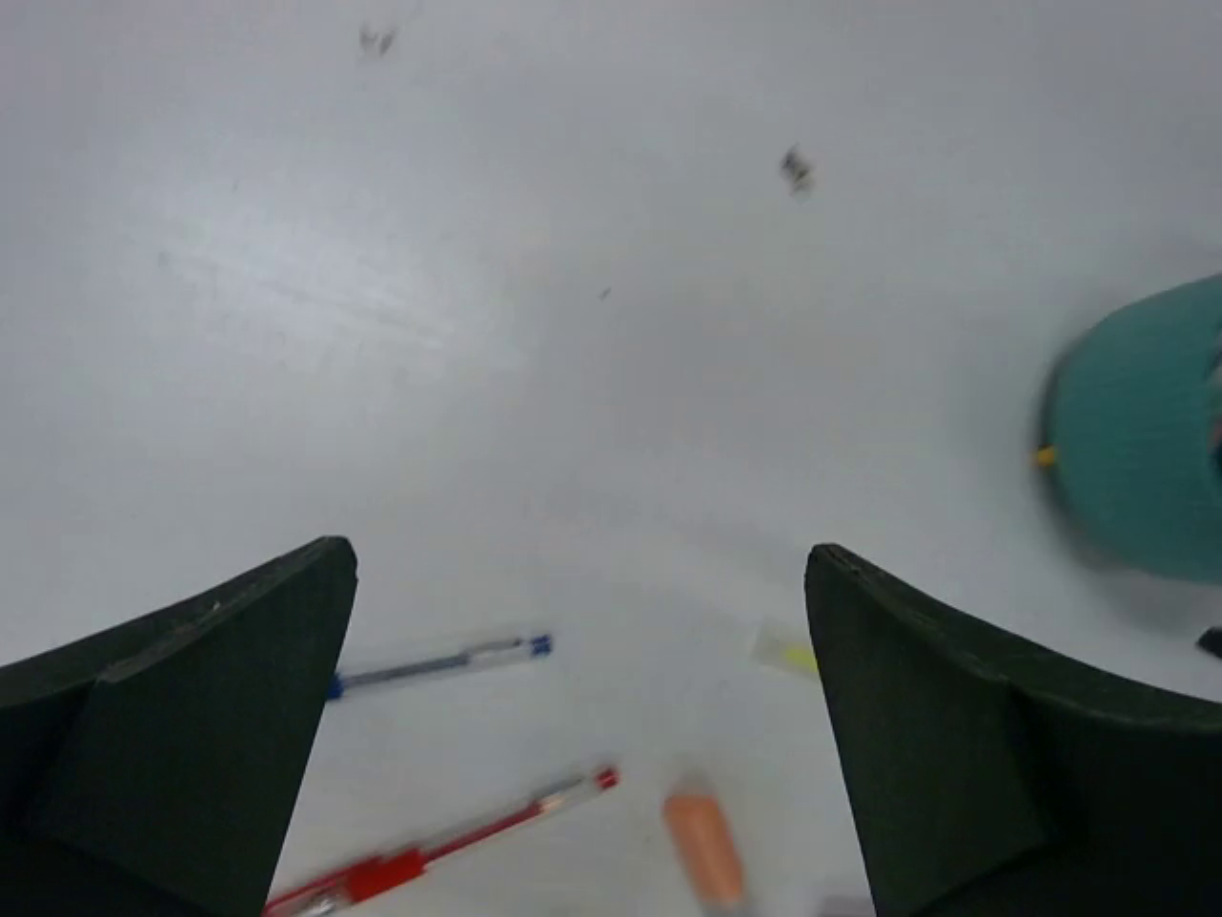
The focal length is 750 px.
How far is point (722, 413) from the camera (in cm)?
34.1
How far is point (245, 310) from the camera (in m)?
0.292
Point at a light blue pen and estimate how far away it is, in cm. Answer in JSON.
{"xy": [506, 650], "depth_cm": 30.9}
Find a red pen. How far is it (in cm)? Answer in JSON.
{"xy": [363, 879], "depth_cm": 28.6}
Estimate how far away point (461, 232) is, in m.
0.316
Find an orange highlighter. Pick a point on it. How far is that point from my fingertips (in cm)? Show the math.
Where the fingertips would meet: at (576, 555), depth: about 14.9 cm
Orange highlighter: at (694, 816), depth: about 31.2 cm
Ahead = object depth - fingertip depth = 31.2 - 14.9 = 16.3 cm
Right of the fingertips: about 4.4 cm
Down from the fingertips: about 12.9 cm
Straight-line distance = sqrt(ahead^2 + right^2 + down^2) = sqrt(16.3^2 + 4.4^2 + 12.9^2) = 21.2 cm
